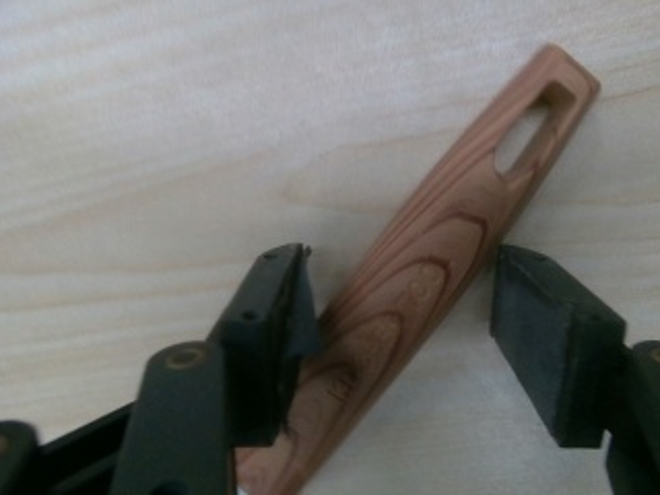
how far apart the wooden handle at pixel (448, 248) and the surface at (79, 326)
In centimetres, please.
The distance is about 10.8 centimetres.

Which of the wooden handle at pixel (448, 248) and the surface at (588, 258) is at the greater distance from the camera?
The surface at (588, 258) is deeper.

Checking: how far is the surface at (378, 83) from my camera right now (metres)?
It's roughly 0.107 metres from the lens.

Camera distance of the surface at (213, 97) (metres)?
The depth is 0.114 metres.

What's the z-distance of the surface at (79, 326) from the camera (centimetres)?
About 13.3 centimetres.

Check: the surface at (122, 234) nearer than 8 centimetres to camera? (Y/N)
N

